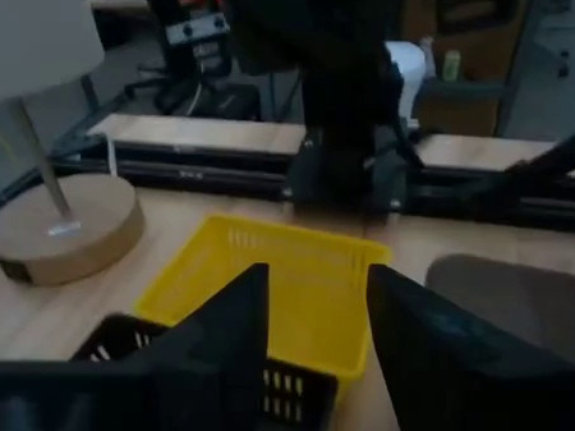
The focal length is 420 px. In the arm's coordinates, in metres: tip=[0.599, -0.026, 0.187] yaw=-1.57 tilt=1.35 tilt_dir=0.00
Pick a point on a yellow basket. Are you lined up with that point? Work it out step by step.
Yellow basket: pixel (285, 282)
Spot straight below the gripper: below the picture
Offset right in the picture ≈ -0.018 m
Offset up in the picture ≈ 0.192 m
Picture right, in the arm's axes = (cos(yaw), sin(yaw)) = (cos(-1.57), sin(-1.57)) = (0.001, -1.000)
Picture up, in the arm's axes = (-sin(yaw), cos(yaw)) = (1.000, 0.001)
Move = offset right * picture right + offset up * picture up = -0.018 * (0.001, -1.000) + 0.192 * (1.000, 0.001) = (0.192, 0.018) m
Target = tip + move = (0.599, -0.026) + (0.192, 0.018) = (0.791, -0.008) m
Length of the move = sqrt(0.192^2 + 0.018^2) = 0.193 m
Lined up (within 0.02 m)? 0.193 >= 0.02, so no
